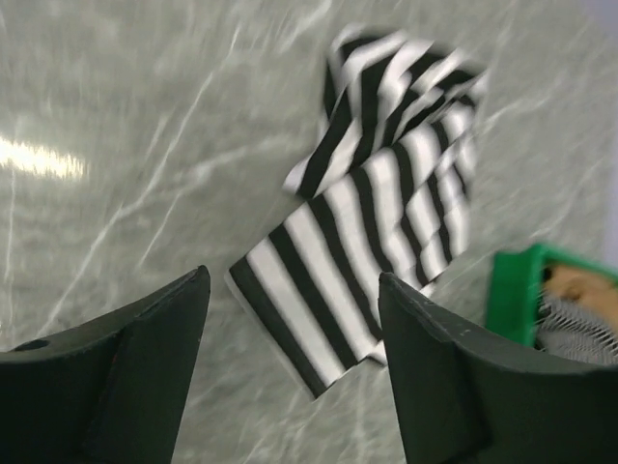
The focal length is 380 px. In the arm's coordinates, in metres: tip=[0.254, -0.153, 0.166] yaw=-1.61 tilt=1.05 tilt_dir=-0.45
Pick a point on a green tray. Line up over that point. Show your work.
Green tray: at (516, 284)
Spot straight below the gripper: (181, 263)
Offset right in the image ≈ 0.370 m
Offset up in the image ≈ -0.028 m
Image right, in the arm's axes = (cos(yaw), sin(yaw)) = (cos(-1.61), sin(-1.61)) = (-0.039, -0.999)
Image up, in the arm's axes = (-sin(yaw), cos(yaw)) = (0.999, -0.039)
Move = offset right · image right + offset up · image up = 0.370 · (-0.039, -0.999) + (-0.028) · (0.999, -0.039) = (-0.042, -0.369) m
Goal = tip + move = (0.254, -0.153) + (-0.042, -0.369) = (0.212, -0.522) m
Length of the move = √((-0.042)² + (-0.369)²) = 0.371 m
Lined up already (within 0.02 m)? 0.371 ≥ 0.02, so no
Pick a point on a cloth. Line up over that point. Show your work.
Cloth: at (382, 183)
Spot straight below the gripper: (181, 263)
Offset right in the image ≈ 0.147 m
Offset up in the image ≈ 0.067 m
Image right, in the arm's axes = (cos(yaw), sin(yaw)) = (cos(-1.61), sin(-1.61)) = (-0.039, -0.999)
Image up, in the arm's axes = (-sin(yaw), cos(yaw)) = (0.999, -0.039)
Move = offset right · image right + offset up · image up = 0.147 · (-0.039, -0.999) + 0.067 · (0.999, -0.039) = (0.061, -0.149) m
Goal = tip + move = (0.254, -0.153) + (0.061, -0.149) = (0.315, -0.302) m
Length of the move = √(0.061² + (-0.149)²) = 0.161 m
Lined up already (within 0.02 m)? 0.161 ≥ 0.02, so no
